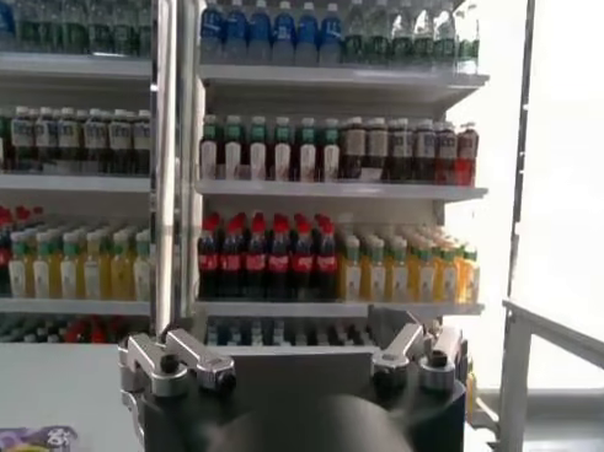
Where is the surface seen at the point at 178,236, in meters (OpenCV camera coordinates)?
(-0.347, 0.029, 1.131)

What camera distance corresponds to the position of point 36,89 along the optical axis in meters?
1.359

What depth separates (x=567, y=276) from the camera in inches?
72.92

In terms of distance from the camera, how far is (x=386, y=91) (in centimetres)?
134.3

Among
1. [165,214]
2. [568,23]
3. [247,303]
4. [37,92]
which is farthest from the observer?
[568,23]

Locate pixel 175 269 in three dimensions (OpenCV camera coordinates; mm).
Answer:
(-340, 117, 1073)

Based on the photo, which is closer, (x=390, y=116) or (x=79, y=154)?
(x=79, y=154)

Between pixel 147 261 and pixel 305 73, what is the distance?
2.365ft

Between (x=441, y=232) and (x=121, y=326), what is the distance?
111.1 centimetres

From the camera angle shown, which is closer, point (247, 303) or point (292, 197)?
point (247, 303)

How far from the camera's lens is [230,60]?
1.229 meters

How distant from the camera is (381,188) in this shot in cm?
120.8

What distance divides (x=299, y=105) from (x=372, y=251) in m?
0.589

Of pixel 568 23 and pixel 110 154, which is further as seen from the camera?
pixel 568 23

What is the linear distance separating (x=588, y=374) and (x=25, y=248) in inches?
94.53

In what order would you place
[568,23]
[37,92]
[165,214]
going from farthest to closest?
[568,23] > [37,92] > [165,214]

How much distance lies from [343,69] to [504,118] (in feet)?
2.811

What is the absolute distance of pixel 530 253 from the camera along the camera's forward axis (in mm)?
1823

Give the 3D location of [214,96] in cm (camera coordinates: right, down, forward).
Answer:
(-29.8, -44.0, 137.3)

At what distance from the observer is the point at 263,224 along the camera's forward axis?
123.1 centimetres

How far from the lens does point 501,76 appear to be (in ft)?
5.516

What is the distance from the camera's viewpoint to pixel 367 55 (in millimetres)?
1264

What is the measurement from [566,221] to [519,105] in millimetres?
575
